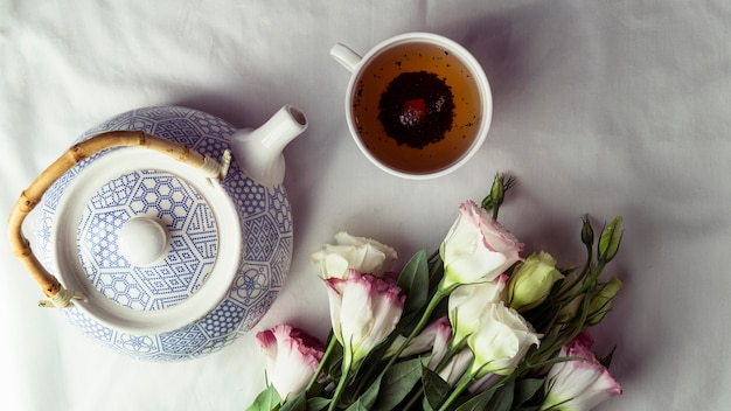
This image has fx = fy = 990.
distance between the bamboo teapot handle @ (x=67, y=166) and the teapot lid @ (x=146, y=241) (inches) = 2.3
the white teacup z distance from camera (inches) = 26.5
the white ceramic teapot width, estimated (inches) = 6.1
